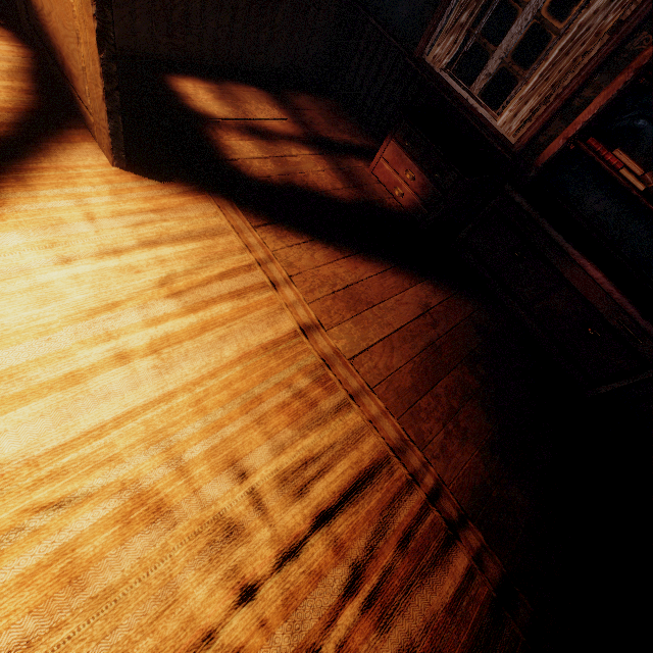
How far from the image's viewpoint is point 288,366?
1950 millimetres

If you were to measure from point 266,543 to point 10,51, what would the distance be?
3.69m

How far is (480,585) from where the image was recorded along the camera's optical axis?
1.74 m

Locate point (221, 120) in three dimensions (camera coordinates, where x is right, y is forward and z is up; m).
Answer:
(-0.96, 3.01, 1.89)

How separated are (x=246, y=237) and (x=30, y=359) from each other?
4.61ft

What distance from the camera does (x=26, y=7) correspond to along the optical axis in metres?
2.28

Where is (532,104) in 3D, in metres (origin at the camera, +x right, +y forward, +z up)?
(1.85, 2.95, 2.00)

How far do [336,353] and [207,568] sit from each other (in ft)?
4.20

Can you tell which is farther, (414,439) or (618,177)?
(618,177)

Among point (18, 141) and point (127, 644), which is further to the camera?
point (18, 141)

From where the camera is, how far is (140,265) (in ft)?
6.22

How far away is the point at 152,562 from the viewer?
4.18 ft

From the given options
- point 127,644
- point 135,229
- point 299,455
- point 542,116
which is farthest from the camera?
point 542,116

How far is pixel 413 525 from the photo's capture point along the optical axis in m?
1.77

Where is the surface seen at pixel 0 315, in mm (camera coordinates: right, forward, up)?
(-1486, 1488, 49)

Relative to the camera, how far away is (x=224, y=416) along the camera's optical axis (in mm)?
1658

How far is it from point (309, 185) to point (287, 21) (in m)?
2.04

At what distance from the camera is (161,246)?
202cm

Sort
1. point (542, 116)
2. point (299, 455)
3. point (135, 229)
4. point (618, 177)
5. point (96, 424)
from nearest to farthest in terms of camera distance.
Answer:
point (96, 424) → point (299, 455) → point (135, 229) → point (618, 177) → point (542, 116)

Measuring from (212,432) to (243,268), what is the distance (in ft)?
3.54

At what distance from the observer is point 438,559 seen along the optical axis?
5.66ft

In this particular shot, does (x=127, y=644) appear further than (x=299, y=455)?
No

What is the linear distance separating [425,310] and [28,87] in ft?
10.9
